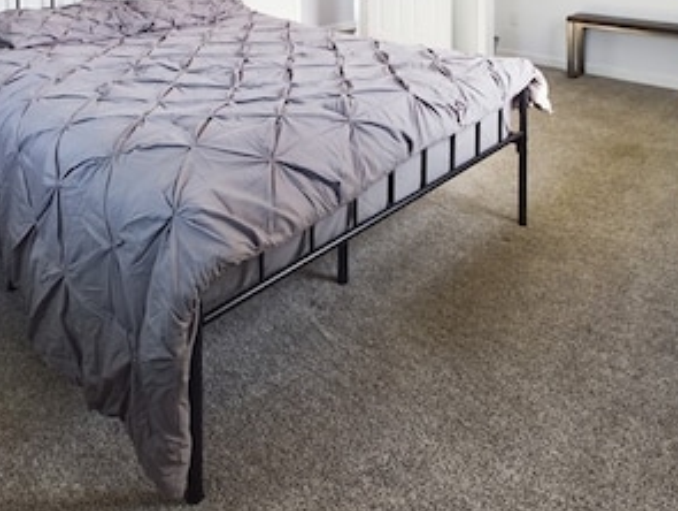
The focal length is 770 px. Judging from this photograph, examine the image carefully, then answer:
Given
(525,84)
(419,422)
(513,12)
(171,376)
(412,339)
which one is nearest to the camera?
(171,376)

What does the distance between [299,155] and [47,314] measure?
0.72 metres

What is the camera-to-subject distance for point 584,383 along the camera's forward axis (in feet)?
6.91

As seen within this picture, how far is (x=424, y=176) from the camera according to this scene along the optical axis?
8.11 ft

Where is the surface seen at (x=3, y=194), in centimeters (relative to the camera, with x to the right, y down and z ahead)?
(-96, -18, 219)

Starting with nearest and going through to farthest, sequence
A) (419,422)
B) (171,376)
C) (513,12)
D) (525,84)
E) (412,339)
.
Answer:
1. (171,376)
2. (419,422)
3. (412,339)
4. (525,84)
5. (513,12)

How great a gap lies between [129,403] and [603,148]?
318 centimetres

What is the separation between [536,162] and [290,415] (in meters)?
2.37

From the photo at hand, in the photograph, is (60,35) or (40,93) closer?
(40,93)

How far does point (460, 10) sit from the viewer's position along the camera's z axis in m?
5.63

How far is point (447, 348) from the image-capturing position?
7.48 feet

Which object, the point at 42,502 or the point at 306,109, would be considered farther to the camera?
the point at 306,109

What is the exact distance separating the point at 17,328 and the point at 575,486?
5.52 ft

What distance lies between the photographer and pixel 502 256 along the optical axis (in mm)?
2859

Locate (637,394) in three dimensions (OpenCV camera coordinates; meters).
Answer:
(0.78, 0.35, 2.05)

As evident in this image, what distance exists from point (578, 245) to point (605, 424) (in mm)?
1134

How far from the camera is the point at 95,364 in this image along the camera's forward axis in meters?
1.74

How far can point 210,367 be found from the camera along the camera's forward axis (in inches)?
87.0

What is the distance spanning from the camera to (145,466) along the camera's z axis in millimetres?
1637

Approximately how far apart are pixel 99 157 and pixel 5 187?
51 cm

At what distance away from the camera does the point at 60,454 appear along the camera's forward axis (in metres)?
1.87

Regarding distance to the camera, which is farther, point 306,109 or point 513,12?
point 513,12

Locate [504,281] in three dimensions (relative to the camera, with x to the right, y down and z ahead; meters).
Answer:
(0.57, 0.08, 2.67)
